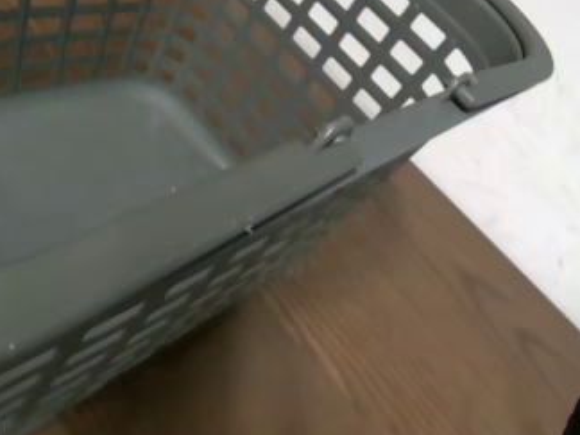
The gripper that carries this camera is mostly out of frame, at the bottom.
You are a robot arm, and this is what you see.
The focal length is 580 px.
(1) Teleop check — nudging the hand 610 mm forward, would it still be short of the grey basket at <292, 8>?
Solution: No.
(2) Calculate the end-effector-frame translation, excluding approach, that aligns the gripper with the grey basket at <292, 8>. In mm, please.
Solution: Shift 7 mm to the right and 24 mm up.
